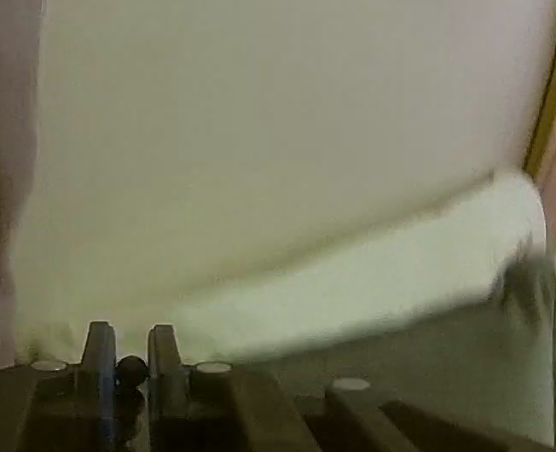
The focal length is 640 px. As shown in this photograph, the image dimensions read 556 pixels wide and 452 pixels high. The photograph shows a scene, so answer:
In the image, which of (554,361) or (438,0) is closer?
(554,361)

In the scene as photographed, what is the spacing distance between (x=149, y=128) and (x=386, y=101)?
0.402 meters

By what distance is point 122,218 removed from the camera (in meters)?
0.515

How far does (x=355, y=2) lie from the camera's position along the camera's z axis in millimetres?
652

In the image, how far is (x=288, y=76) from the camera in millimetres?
616

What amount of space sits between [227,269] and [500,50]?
726mm

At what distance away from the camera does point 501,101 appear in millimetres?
1227

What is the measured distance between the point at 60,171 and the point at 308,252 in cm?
42.8

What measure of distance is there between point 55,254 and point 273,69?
0.886ft

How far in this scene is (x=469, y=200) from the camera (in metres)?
1.239

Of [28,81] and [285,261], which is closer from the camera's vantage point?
[28,81]

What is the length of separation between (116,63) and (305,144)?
0.972ft

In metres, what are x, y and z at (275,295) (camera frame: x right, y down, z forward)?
(-0.002, 0.066, 0.610)

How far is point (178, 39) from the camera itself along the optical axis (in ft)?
1.583

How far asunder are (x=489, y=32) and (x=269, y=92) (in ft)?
1.955

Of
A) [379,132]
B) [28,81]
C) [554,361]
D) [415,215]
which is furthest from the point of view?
[415,215]

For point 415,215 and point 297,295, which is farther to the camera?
point 415,215

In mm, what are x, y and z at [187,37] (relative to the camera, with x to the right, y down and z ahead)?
(-70, -151, 490)

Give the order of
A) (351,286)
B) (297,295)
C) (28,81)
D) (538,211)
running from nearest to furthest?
1. (28,81)
2. (297,295)
3. (351,286)
4. (538,211)

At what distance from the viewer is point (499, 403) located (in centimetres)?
35.7

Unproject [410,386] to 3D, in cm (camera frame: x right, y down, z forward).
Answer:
(8.0, 9.3, 36.1)

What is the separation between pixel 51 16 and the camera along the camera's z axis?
1.229ft

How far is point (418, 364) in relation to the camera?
0.369 meters
